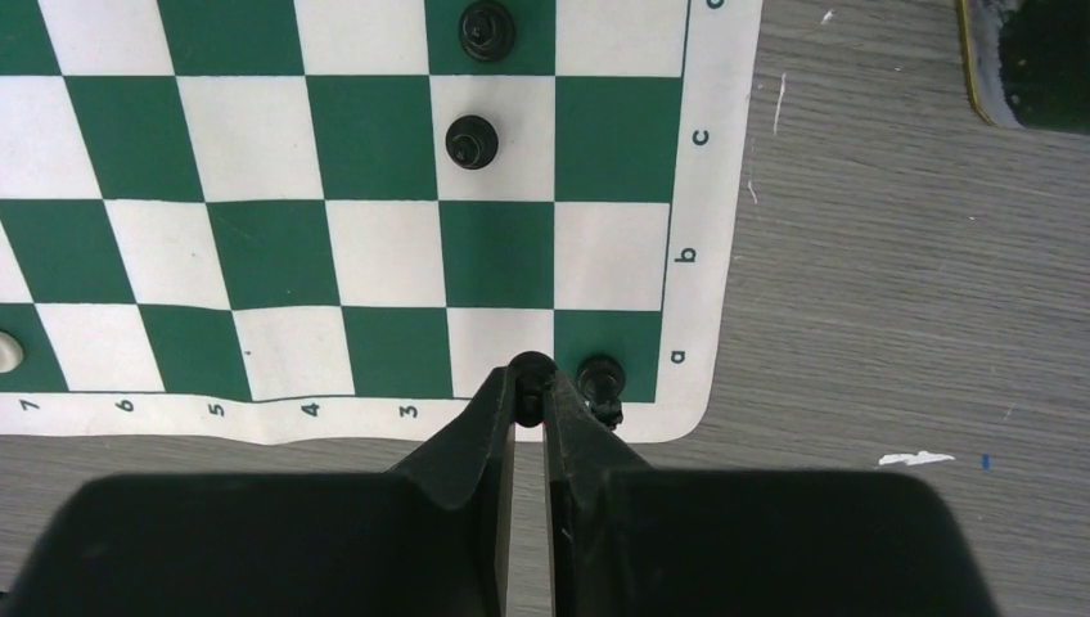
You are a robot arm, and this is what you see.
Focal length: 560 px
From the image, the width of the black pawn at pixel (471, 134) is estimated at 1.5 cm.
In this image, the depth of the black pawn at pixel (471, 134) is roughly 16.4 cm.
